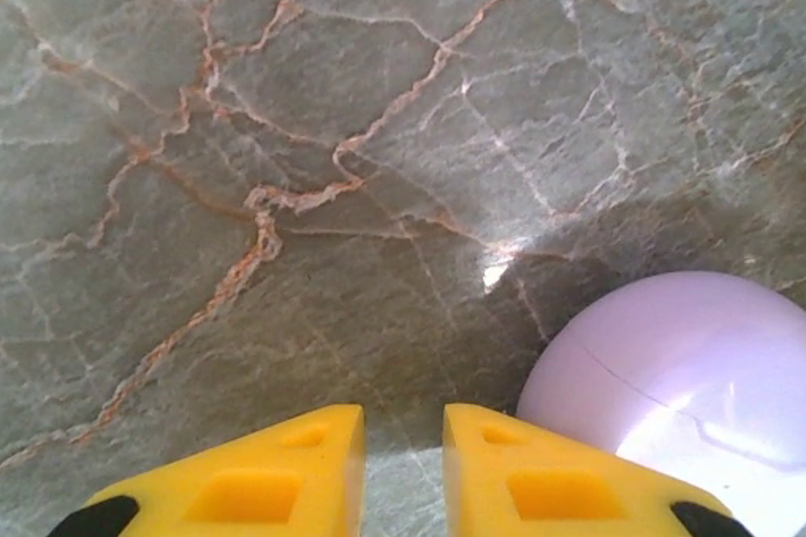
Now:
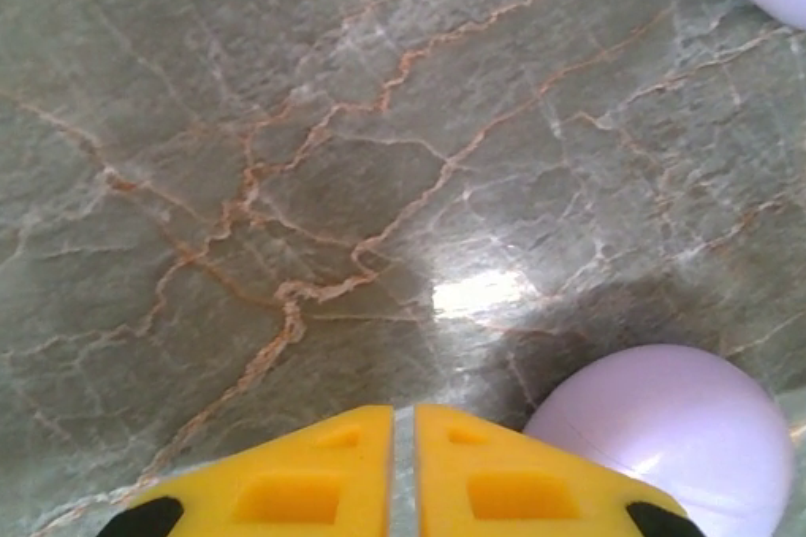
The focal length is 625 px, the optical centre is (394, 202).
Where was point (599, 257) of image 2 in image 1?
[622, 168]
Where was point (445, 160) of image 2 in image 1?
[439, 45]
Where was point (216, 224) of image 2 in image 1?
[172, 115]
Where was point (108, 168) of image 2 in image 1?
[43, 44]
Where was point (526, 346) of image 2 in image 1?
[538, 272]
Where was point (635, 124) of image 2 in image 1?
[664, 7]
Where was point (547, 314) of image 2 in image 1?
[562, 235]
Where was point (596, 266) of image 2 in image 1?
[618, 180]
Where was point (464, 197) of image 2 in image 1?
[462, 90]
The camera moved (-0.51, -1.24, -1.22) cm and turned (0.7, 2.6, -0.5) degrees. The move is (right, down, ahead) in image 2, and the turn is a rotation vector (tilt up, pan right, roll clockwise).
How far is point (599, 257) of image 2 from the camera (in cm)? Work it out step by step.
Match in image 1: (622, 168)
Lens distortion: small
Without the rotation = (622, 168) rotated by (-0.7, -2.6, 0.5) degrees = (590, 178)
Disparity in y = 178 − 257 = -79 px
Pixels from centre = 178 − 202 = -24 px
Depth = (focal length × move down − pixels from centre × move ahead) / disparity = (625 × (-1.24) − (-24) × (-1.22)) / (-79) = (-775 − 29.28) / (-79) = -804.28 / (-79) = 10.2 cm
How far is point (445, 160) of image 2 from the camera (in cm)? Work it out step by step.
Match in image 1: (439, 45)
Lens distortion: small
Without the rotation = (439, 45) rotated by (-0.7, -2.6, 0.5) degrees = (412, 54)
Disparity in y = 54 − 160 = -106 px
Pixels from centre = 54 − 202 = -148 px
Depth = (focal length × move down − pixels from centre × move ahead) / disparity = (625 × (-1.24) − (-148) × (-1.22)) / (-106) = (-775 − 180.56) / (-106) = -955.56 / (-106) = 9.0 cm
